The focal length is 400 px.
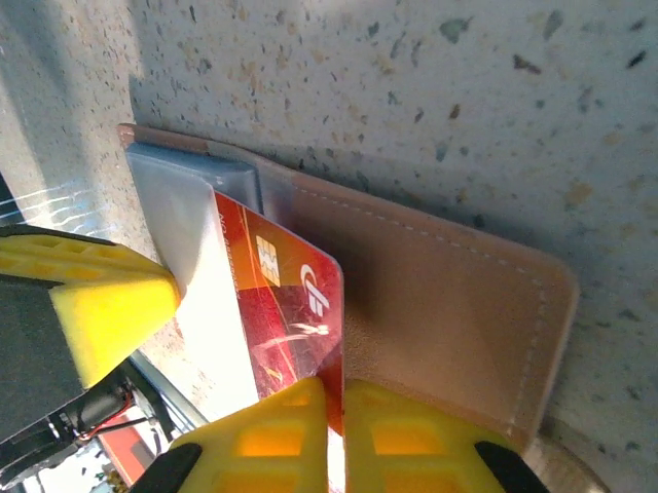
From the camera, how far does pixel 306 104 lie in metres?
0.085

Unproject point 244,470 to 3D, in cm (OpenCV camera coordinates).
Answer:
(-1.2, 3.2, 5.7)

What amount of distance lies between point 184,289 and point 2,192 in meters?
0.561

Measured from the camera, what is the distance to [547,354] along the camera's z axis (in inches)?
2.64

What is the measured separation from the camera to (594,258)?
58mm

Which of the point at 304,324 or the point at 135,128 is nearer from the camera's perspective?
the point at 304,324

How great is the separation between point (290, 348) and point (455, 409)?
0.137ft

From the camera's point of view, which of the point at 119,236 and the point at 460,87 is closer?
the point at 460,87

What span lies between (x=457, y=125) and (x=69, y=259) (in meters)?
0.139

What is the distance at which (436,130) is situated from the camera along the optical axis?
2.65 inches

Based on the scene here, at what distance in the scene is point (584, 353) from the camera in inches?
2.57

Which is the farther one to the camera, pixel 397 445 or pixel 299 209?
pixel 299 209

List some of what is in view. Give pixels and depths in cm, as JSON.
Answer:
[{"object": "red card", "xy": [292, 308], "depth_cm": 9.5}]

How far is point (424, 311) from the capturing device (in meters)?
0.082

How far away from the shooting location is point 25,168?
14.74 inches

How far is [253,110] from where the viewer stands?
99 millimetres

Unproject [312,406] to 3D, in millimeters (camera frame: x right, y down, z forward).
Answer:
(-3, 30, 76)

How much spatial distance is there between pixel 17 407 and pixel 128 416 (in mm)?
432
